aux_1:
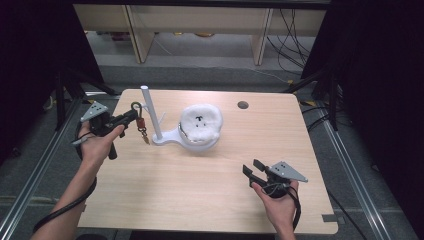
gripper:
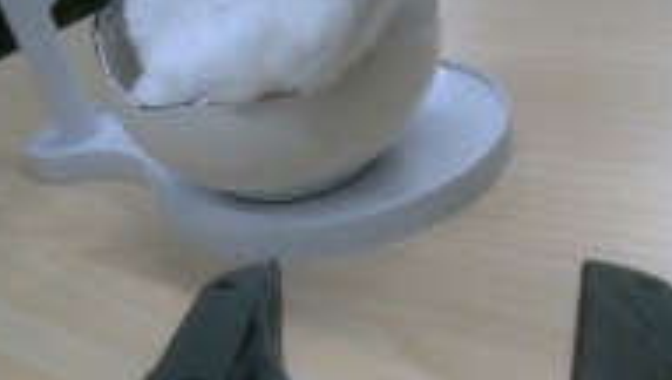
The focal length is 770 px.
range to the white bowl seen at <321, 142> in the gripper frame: 0.277 m
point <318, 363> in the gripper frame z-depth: 0.247 m
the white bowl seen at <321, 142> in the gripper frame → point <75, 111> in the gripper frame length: 0.187 m
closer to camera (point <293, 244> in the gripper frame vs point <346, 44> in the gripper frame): point <346, 44> in the gripper frame
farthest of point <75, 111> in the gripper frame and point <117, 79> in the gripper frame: point <75, 111> in the gripper frame
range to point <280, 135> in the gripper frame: 0.270 m
